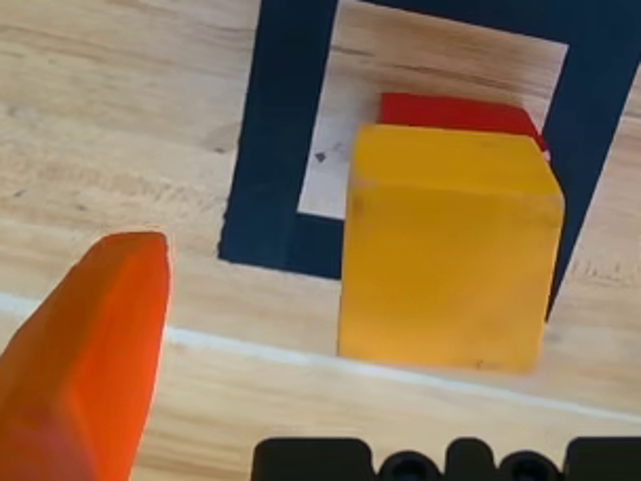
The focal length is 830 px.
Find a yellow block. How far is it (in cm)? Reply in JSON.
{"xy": [450, 243], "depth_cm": 15.7}
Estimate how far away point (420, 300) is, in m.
0.16
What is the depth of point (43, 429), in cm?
9.7
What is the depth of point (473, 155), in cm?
17.0
